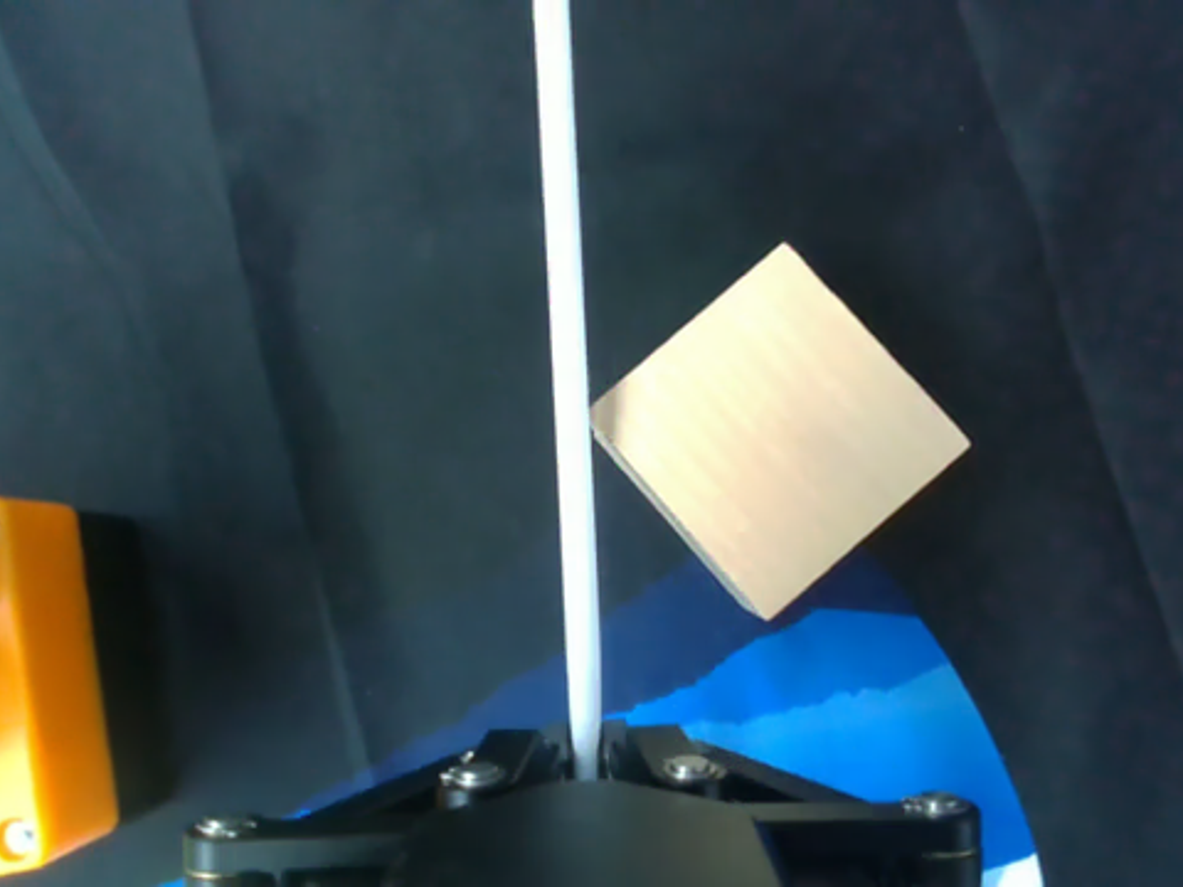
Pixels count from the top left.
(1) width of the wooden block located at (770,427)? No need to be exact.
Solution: ~6 cm
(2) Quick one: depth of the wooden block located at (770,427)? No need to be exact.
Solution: ~24 cm
